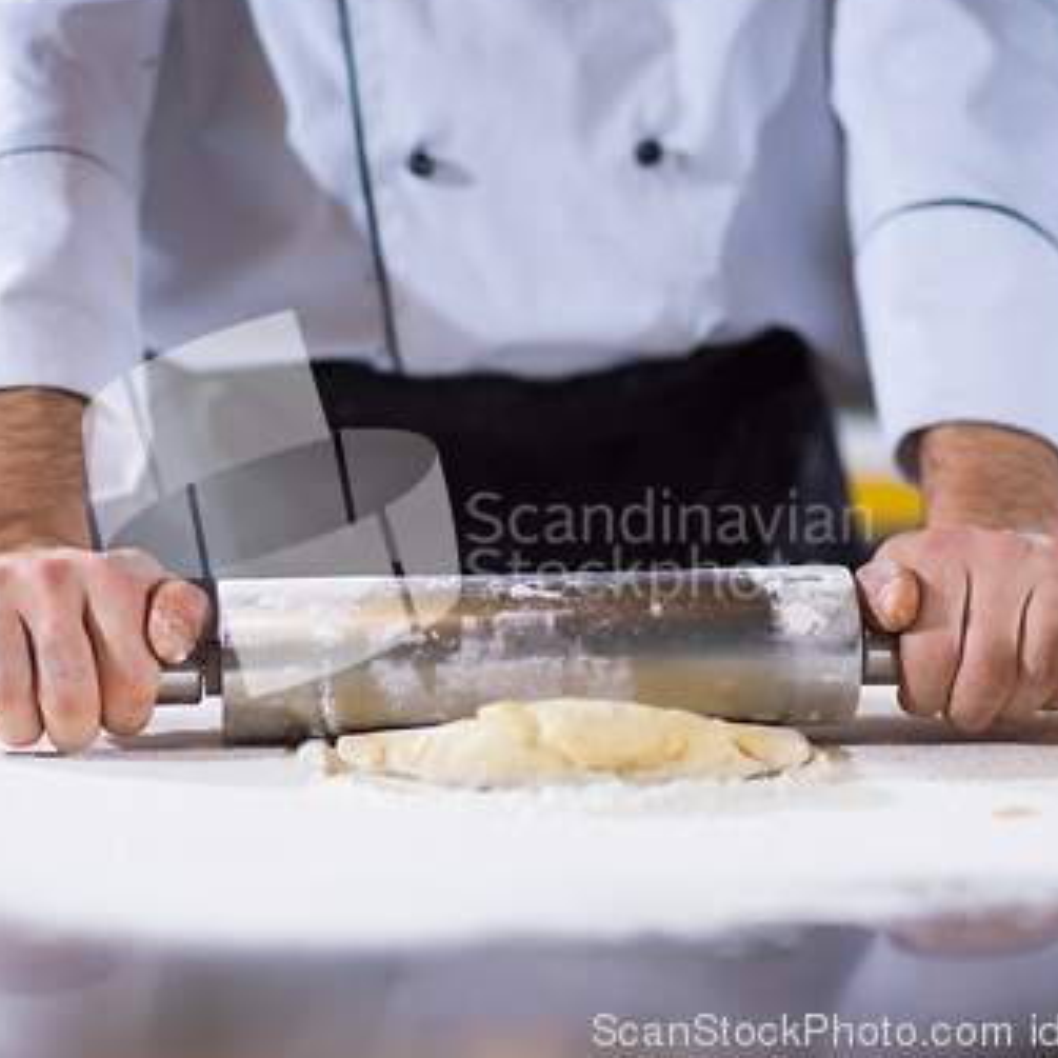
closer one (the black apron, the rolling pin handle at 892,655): The rolling pin handle
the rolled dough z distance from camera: 57.5 cm
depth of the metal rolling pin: 61.2 cm
